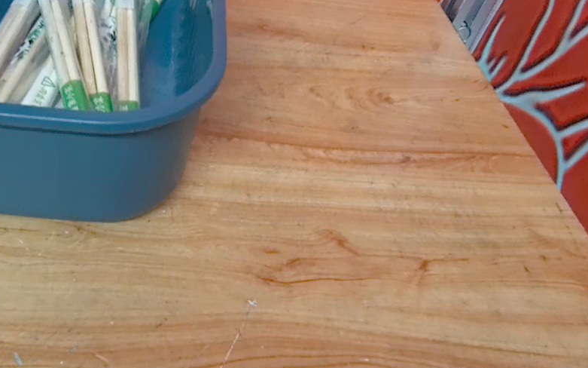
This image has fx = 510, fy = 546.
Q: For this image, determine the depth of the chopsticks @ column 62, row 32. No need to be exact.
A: 0.28 m
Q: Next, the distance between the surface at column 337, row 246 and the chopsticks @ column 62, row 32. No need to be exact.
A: 0.19 m
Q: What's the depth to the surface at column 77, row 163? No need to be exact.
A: 0.19 m
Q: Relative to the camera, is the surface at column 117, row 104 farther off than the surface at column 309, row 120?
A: No
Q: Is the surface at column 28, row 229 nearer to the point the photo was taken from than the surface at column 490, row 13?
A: Yes
